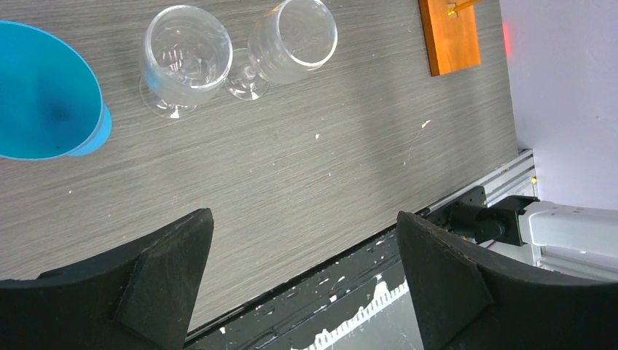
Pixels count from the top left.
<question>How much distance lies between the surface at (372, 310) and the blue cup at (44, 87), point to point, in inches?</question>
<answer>21.1 in.</answer>
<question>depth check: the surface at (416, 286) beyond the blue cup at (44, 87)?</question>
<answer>Nope.</answer>
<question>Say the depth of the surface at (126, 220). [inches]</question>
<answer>14.4 in.</answer>
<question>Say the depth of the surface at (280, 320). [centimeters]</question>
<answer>46.7 cm.</answer>
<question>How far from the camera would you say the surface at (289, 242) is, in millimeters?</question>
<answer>467 mm.</answer>
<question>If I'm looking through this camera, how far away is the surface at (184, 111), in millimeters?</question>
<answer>387 mm.</answer>
